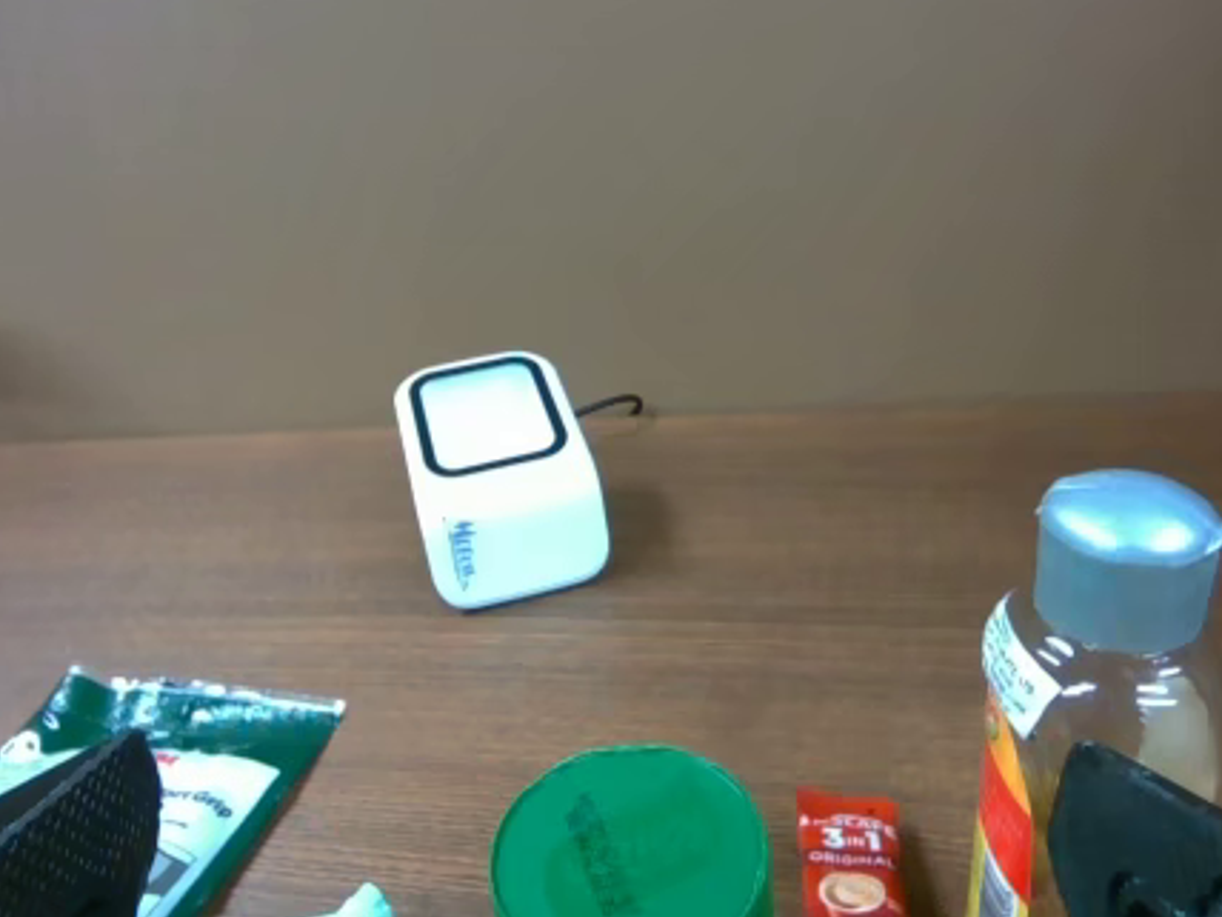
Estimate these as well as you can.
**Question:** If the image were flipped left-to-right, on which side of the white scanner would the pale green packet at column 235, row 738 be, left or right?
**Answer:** right

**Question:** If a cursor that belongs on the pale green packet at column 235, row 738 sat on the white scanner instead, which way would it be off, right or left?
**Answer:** right

